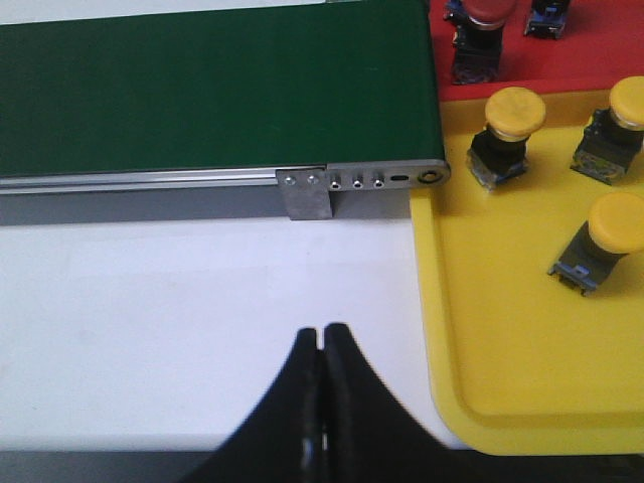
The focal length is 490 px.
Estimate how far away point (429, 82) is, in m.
0.34
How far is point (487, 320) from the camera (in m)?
0.33
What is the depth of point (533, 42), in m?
0.44
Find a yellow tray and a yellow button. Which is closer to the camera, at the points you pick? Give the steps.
Yellow tray: pixel (537, 362), depth ≈ 31.8 cm
Yellow button: pixel (616, 218), depth ≈ 27.5 cm
Compare the depths: 27.5 < 31.8
Answer: yellow button
